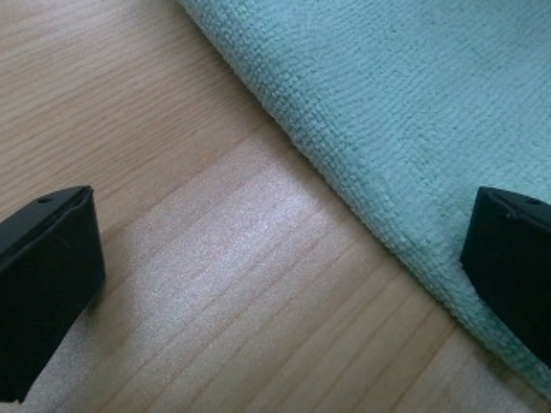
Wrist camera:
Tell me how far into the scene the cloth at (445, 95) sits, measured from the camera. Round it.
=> It's roughly 11 cm from the lens.
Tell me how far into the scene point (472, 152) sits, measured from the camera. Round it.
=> It's roughly 10 cm from the lens.
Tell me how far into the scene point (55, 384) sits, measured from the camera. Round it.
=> It's roughly 8 cm from the lens.
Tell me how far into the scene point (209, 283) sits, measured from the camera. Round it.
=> It's roughly 9 cm from the lens.
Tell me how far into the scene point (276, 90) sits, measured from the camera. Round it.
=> It's roughly 10 cm from the lens.
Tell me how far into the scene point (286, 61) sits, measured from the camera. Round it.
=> It's roughly 10 cm from the lens.
